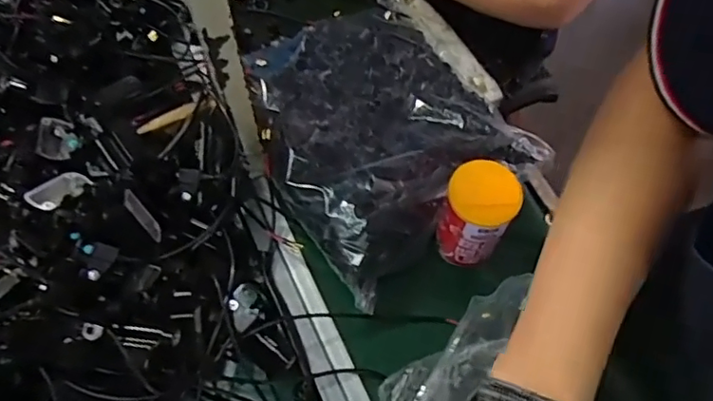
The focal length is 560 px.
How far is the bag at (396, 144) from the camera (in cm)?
62.4
